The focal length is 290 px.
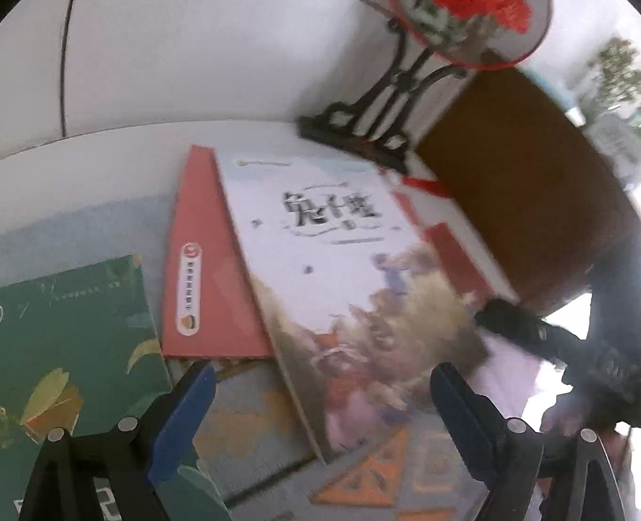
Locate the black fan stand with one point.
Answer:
[370, 112]

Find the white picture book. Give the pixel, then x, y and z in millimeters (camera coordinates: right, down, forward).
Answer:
(323, 234), at (2, -19, 207)

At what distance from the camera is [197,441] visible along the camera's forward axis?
0.346 ft

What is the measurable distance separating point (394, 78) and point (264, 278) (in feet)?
0.86

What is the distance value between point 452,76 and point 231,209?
0.42 metres

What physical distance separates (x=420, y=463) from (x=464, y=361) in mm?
90

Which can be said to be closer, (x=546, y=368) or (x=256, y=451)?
(x=256, y=451)

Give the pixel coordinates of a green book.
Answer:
[56, 346]

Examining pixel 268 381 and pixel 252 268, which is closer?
pixel 268 381

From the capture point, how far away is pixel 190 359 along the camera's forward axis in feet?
0.41

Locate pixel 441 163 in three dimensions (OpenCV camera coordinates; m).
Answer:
(0.207, -0.171, 0.447)

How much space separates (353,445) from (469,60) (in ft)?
1.26

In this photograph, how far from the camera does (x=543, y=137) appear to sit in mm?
296

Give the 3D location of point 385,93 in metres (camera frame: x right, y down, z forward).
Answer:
(0.080, -0.211, 0.312)

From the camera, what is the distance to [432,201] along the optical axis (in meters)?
0.36

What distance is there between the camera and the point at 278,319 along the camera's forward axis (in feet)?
0.51

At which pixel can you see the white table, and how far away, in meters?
(89, 169), 0.156 meters

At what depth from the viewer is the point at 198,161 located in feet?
0.65

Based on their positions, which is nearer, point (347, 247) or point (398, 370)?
point (398, 370)

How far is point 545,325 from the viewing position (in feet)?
0.41

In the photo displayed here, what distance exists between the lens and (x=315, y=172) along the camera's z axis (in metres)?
0.25
